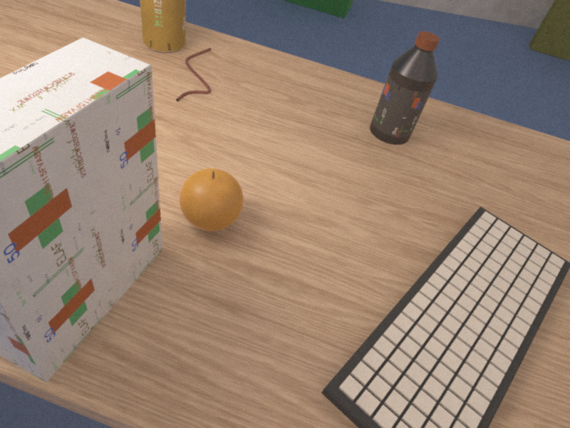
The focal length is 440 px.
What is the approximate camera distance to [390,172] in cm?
64.7

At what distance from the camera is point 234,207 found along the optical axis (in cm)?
48.5

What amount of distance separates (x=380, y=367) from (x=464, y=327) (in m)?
0.110

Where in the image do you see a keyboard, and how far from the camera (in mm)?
(453,334), 457 mm

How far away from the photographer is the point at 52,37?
0.745 metres

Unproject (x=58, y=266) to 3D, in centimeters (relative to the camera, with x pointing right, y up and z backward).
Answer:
(-16.6, -3.8, -32.2)

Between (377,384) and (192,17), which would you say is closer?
(377,384)

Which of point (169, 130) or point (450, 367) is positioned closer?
point (450, 367)

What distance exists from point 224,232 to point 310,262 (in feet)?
0.350

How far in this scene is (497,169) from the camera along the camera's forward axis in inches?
27.44

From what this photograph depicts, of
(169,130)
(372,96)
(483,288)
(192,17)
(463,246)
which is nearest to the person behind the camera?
(483,288)

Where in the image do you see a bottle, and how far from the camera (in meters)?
(406, 91), 0.630 meters

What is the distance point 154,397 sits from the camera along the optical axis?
38.1 centimetres

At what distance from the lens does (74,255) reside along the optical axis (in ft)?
1.099

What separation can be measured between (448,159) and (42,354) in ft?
1.970

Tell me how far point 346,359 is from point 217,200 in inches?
8.28

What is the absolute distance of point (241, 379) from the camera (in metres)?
0.404

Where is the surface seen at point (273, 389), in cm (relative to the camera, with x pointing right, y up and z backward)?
(-1.1, -16.0, -40.3)

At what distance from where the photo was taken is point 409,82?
619 mm
